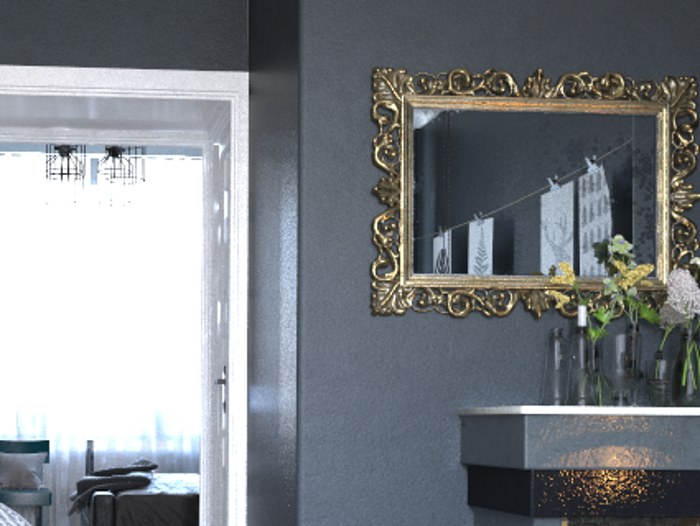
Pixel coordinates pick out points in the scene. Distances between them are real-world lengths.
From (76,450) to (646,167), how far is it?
599cm

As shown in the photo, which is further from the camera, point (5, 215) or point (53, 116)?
point (5, 215)

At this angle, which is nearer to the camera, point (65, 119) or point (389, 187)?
point (389, 187)

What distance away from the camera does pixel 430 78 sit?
15.5 ft

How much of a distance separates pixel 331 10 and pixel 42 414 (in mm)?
5844

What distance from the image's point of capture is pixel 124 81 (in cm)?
563

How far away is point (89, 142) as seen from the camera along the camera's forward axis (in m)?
6.55

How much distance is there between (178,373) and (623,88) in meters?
5.78

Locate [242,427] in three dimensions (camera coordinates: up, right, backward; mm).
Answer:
(-630, -408, -5579)

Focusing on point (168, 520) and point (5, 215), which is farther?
point (5, 215)

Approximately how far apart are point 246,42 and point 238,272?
905 millimetres

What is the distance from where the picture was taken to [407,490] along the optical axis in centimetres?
456

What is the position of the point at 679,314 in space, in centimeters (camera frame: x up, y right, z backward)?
(-16, 100, -466)

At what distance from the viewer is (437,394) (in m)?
4.62

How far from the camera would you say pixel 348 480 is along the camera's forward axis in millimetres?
4528

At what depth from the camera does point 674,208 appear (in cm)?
480

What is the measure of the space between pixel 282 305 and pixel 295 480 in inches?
24.6

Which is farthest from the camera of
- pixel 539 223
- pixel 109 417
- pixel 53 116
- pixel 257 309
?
pixel 109 417

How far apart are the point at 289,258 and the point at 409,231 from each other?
0.40 meters

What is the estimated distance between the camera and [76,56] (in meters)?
5.63

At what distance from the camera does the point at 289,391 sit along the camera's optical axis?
4673 millimetres

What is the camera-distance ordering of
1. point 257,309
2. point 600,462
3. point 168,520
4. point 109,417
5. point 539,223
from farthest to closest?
point 109,417 → point 168,520 → point 257,309 → point 539,223 → point 600,462

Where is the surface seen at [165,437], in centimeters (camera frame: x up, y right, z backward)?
(-121, -127, -1002)
